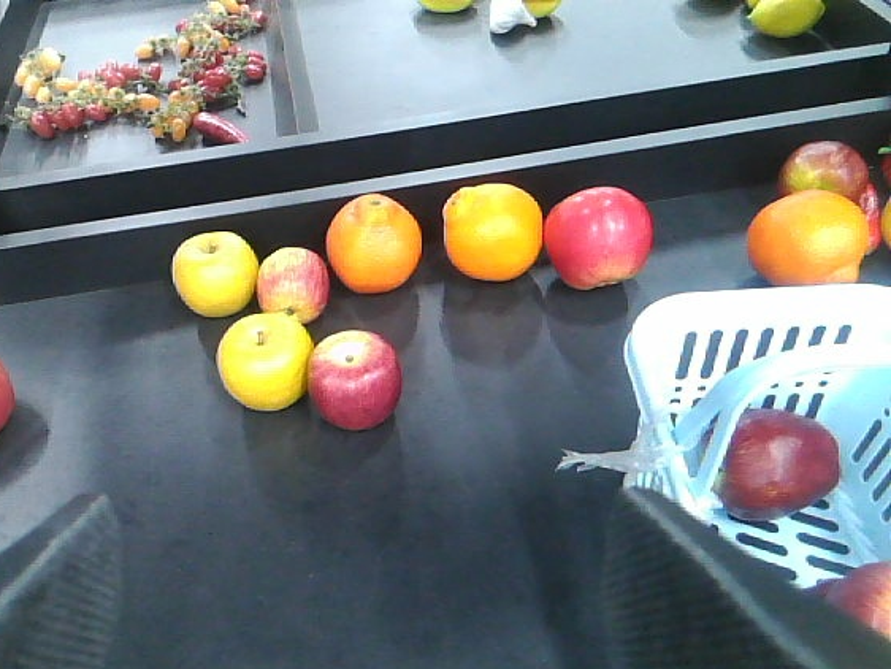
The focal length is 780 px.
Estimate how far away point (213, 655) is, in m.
0.519
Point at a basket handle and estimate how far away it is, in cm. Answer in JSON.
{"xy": [744, 381], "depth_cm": 38.6}
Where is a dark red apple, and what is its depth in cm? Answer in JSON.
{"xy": [780, 466], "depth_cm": 50.9}
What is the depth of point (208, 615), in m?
0.539
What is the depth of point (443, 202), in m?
0.789
